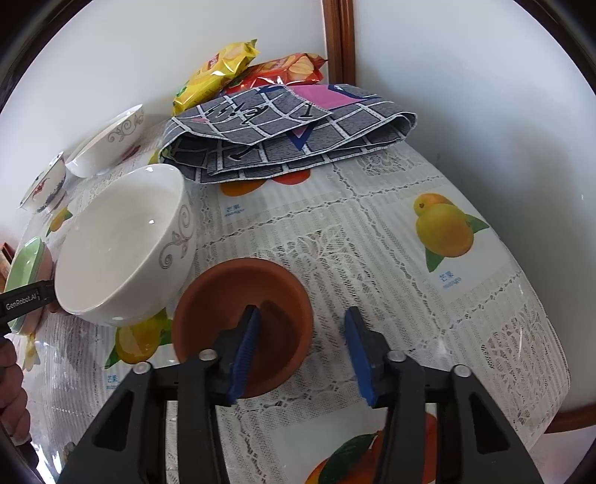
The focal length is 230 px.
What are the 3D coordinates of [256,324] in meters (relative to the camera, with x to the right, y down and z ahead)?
(-0.022, 0.033, 0.104)

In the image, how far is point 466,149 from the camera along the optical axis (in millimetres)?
257

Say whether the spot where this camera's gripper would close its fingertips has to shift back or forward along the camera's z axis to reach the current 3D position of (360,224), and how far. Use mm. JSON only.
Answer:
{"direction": "forward", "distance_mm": 36}

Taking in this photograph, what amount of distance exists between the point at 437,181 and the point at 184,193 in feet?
0.707

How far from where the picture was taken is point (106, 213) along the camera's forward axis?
0.136m

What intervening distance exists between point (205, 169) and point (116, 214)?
0.304 feet

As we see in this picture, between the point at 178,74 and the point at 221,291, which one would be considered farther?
the point at 178,74

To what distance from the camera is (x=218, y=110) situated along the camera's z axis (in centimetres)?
24.0

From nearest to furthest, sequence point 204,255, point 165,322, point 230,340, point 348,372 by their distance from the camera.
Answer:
point 230,340 < point 348,372 < point 165,322 < point 204,255

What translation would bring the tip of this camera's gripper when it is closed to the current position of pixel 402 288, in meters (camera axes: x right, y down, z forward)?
(0.061, -0.015, 0.004)

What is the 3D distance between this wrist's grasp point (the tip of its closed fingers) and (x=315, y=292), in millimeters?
17

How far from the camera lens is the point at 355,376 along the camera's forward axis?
0.353 feet

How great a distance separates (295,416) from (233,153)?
0.705 feet

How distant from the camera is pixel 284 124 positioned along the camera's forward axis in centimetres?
21.0

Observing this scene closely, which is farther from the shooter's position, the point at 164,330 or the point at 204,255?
the point at 204,255

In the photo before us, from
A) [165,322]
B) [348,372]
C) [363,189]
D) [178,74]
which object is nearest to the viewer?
[348,372]

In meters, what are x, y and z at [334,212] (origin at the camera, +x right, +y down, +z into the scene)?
(0.024, -0.032, 0.173)

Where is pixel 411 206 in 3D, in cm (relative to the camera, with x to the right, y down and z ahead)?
(9.0, -3.9, 17.2)

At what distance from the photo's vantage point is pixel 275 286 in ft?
0.368

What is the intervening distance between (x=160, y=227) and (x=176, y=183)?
0.038m

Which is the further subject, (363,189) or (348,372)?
(363,189)

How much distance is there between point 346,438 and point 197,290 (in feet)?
0.361

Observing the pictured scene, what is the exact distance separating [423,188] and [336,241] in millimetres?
104

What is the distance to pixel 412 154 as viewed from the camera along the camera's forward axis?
0.216m

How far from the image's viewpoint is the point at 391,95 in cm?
35.4

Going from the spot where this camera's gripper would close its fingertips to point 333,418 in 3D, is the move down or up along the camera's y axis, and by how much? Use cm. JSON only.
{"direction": "down", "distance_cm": 4.8}

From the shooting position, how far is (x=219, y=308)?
11.5 centimetres
